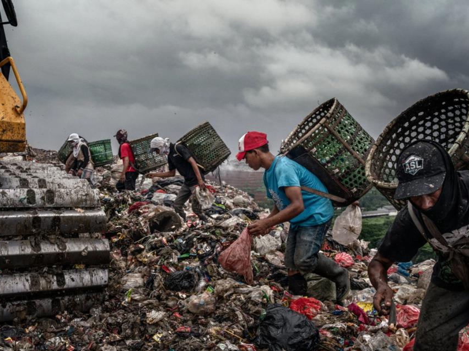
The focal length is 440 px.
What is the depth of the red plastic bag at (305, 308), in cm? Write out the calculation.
Endpoints: (291, 299), (317, 314)
Actual size ≈ 28.4 cm
Apparent size = √((317 - 291)² + (314 - 299)²) = 30 px
Distance from the camera = focal length × actual size / apparent size = 440 × 28.4 / 30 = 416.5 cm
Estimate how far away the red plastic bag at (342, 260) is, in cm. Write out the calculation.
Endpoints: (335, 254), (352, 265)
Actual size ≈ 29.4 cm
Apparent size = √((352 - 335)² + (265 - 254)²) = 20 px
Distance from the camera = focal length × actual size / apparent size = 440 × 29.4 / 20 = 646.8 cm
